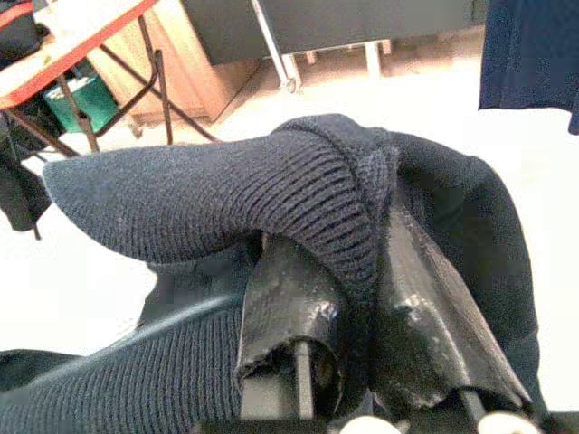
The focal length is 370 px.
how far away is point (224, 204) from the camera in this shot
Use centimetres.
~6.7 centimetres
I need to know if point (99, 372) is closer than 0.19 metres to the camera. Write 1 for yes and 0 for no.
1
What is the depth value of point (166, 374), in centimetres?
~8.4 centimetres
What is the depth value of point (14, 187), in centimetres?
~82.2 centimetres
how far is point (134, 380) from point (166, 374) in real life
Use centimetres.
~0.8 centimetres
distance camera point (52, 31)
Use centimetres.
~80.4 centimetres
